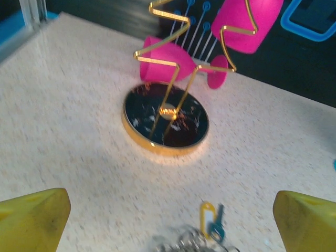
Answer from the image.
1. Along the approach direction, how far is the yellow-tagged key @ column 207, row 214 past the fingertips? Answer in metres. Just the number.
0.129
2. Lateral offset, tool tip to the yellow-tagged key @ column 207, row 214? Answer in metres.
right 0.051
